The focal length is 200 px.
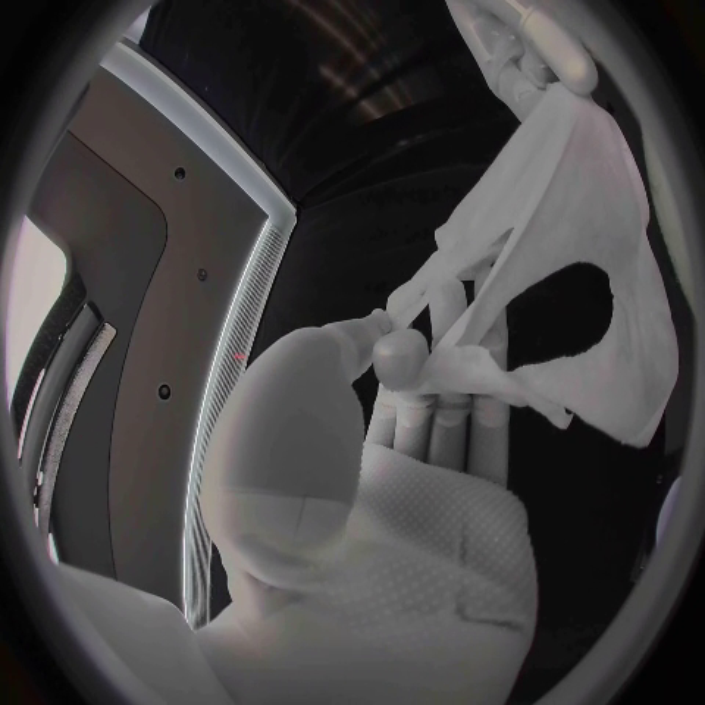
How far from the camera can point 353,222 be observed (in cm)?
101.0

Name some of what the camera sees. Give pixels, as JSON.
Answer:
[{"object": "fabric", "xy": [469, 370]}]

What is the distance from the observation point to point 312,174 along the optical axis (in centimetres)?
120.3

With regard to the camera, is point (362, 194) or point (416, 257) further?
point (362, 194)

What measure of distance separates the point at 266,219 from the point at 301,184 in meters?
0.358

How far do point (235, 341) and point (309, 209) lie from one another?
95.7 centimetres

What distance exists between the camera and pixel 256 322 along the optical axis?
46.00 inches

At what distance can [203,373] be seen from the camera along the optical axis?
92.4cm

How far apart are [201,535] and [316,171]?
201.0cm

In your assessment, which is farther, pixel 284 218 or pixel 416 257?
pixel 284 218

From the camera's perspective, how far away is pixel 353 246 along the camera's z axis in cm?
94.3

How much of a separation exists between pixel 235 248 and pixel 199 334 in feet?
1.589

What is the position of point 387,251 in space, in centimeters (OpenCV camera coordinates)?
(14.2, -35.6, 82.0)

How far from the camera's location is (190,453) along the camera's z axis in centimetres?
82.3

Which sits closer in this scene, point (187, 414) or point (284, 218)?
point (187, 414)

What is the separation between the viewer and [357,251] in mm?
915

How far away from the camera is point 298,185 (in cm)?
129.6

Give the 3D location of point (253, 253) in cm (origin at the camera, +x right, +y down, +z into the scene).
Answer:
(-66.9, -53.2, 115.6)
